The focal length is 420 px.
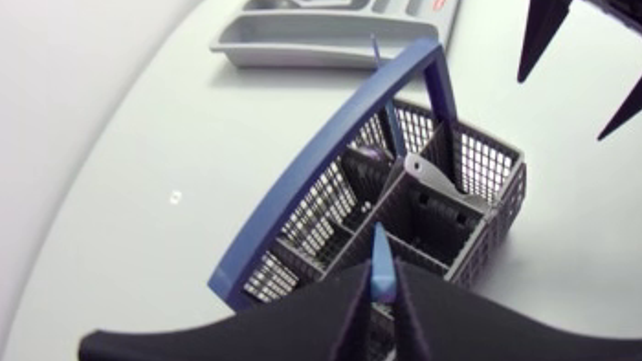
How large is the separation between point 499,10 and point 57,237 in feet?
2.603

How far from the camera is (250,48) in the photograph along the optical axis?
1.915 feet

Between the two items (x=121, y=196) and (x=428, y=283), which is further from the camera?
(x=121, y=196)

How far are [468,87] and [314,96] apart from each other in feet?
0.682

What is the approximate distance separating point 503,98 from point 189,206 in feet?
1.383

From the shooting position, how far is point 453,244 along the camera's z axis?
34.8cm

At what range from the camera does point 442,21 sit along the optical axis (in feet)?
1.742

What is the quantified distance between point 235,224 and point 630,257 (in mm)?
435

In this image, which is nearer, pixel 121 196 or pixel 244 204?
pixel 244 204

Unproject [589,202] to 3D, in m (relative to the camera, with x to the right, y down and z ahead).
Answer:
(0.276, 0.025, 0.365)

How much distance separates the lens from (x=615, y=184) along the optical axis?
0.364 m

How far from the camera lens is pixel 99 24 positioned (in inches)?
26.00

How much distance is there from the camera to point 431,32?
0.536m

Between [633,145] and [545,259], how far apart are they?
18.5 cm

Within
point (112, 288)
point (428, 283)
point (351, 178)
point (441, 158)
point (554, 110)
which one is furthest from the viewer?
point (112, 288)

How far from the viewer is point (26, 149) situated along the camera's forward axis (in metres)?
0.560

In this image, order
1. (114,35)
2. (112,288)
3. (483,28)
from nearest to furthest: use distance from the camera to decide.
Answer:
(112,288)
(483,28)
(114,35)

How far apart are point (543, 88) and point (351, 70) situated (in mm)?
265

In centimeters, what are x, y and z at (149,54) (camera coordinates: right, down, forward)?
(-36.5, -25.7, 79.1)

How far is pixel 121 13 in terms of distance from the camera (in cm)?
70.1

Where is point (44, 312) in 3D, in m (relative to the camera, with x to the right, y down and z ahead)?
(-0.427, 0.198, 0.509)

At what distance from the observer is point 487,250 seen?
0.328 metres

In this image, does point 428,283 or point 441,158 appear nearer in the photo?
point 428,283
